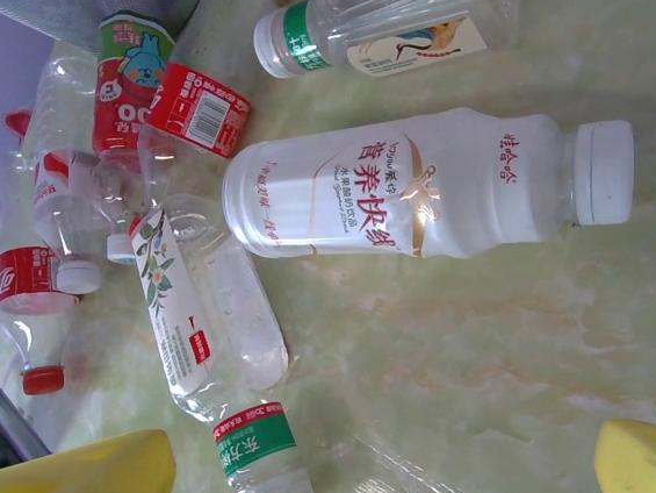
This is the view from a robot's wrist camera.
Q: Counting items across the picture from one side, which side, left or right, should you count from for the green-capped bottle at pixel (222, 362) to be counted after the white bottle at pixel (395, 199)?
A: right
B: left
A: A
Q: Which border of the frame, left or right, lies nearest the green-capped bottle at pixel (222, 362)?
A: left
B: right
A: A
